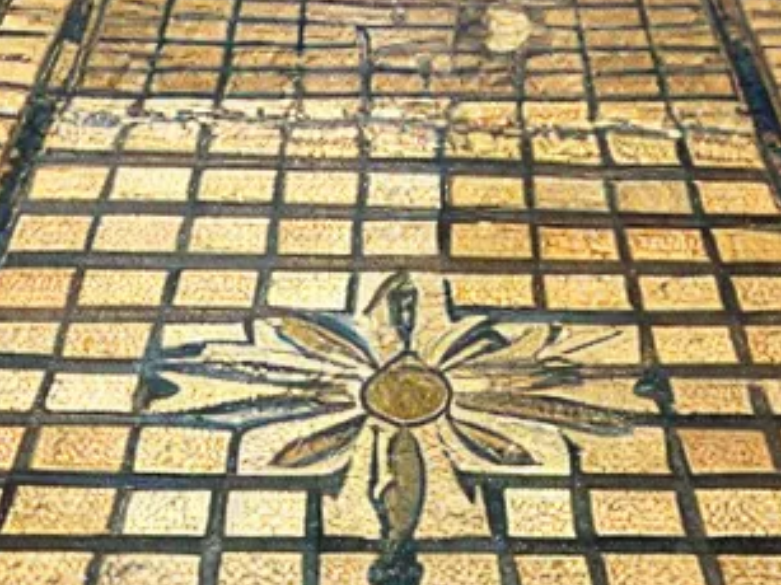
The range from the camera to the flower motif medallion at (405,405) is 2.21 metres.
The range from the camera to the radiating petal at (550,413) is 2.21 metres.
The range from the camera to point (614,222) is 2.50 metres.
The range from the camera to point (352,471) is 2.13 metres.
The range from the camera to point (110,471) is 2.13 metres.
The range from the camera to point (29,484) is 2.11 metres.
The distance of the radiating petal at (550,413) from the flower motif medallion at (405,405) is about 0.16 metres.
